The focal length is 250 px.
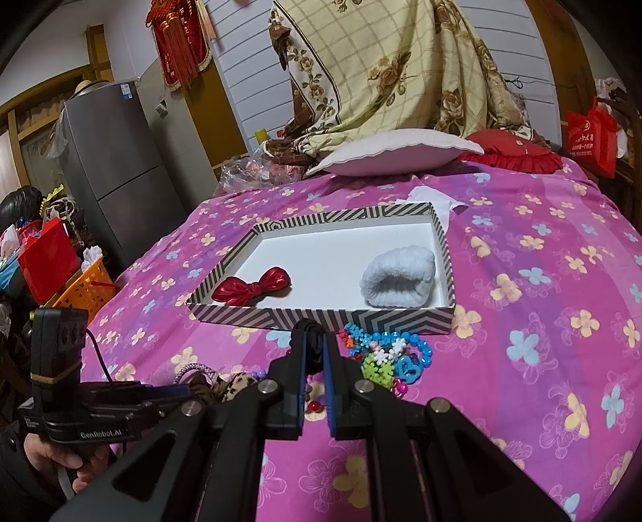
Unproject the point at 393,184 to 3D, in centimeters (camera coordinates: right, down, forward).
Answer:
(20.3, -21.7, 54.6)

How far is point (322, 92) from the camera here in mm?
891

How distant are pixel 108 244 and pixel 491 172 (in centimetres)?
169.8

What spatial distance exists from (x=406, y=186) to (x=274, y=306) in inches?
16.58

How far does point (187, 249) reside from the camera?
0.60 m

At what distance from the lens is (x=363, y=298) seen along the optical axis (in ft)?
0.90

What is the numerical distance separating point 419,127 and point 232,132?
107.2 cm

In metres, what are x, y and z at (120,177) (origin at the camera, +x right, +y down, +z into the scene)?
(-1.106, -0.566, 1.032)

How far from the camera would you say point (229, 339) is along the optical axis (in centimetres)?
28.4

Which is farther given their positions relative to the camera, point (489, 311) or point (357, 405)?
point (489, 311)

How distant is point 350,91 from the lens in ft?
2.71

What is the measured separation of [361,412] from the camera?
70 millimetres

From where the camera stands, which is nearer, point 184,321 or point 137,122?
point 184,321

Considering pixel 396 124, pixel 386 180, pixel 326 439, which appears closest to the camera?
pixel 326 439

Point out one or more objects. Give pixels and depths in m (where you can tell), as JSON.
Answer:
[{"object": "striped box", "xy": [281, 317], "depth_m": 0.252}, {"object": "red bow", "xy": [253, 287], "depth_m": 0.318}, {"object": "black hair band", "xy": [311, 327]}, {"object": "white scrunchie", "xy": [399, 279], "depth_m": 0.235}]

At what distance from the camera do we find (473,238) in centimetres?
26.6

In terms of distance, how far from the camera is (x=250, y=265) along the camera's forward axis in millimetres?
418

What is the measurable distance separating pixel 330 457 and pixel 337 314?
0.12m
